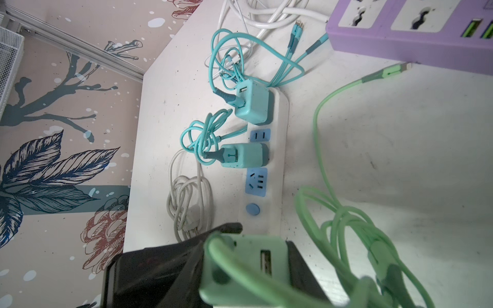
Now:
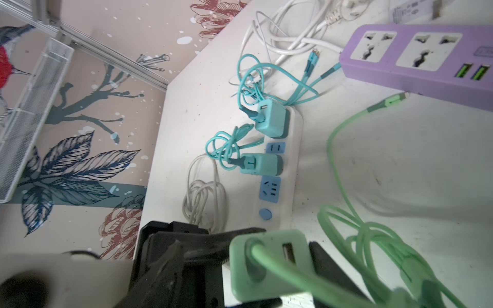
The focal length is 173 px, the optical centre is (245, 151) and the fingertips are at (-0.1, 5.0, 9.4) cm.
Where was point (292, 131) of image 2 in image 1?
[278, 116]
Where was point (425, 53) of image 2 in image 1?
[425, 11]
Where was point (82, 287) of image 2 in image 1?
out of view
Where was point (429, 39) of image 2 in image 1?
out of view
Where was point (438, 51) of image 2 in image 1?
[440, 8]
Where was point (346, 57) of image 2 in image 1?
[334, 25]
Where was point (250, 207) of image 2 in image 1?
[237, 202]
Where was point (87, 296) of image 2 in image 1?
out of view
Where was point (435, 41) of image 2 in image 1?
out of view
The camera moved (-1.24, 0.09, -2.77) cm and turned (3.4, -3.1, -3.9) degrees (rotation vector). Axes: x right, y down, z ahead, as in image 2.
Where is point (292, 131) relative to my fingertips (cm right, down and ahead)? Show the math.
Match in image 1: (278, 116)
Lens distortion: small
Without the rotation = (278, 116) rotated by (-3.4, 3.1, 3.9) degrees = (289, 129)
Parallax in x = 289 - 292 = -3 px, too small to triangulate
Estimated depth ≈ 24.8 cm
Right of the camera ≈ 6.8 cm
Down from the camera ≈ -2.6 cm
Offset = (right, down, depth) - fingertips = (6.8, -2.6, 24.8) - (-0.1, 5.0, 9.4) = (6.9, -7.6, 15.4) cm
Is that point where the fingertips would close? no
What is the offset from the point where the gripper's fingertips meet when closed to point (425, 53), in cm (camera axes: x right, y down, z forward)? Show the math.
Match in image 1: (425, 11)
Lens distortion: small
Without the rotation = (425, 11) rotated by (-3.4, 3.1, 3.9) degrees = (446, 32)
Parallax in x = 446 - 425 = 21 px
Pixels from centre = 446 - 245 = 201 px
Depth = (focal length × move right - pixels from centre × move ahead) / parallax = (173 × (-1.24) - 201 × (-2.77)) / 21 = (-214.52 - (-556.77)) / 21 = 342.25 / 21 = 16.3 cm
Right of the camera ≈ 17.0 cm
Down from the camera ≈ -8.7 cm
Offset = (right, down, depth) - fingertips = (17.0, -8.7, 16.3) - (-0.1, 5.0, 9.4) = (17.1, -13.7, 6.9) cm
Is that point where the fingertips would close? no
